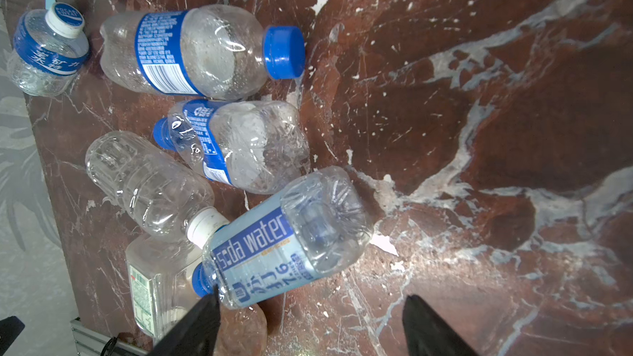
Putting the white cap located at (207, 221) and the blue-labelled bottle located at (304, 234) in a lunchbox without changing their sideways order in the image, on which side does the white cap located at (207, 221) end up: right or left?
left

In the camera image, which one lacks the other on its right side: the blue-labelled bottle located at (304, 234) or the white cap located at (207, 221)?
the blue-labelled bottle

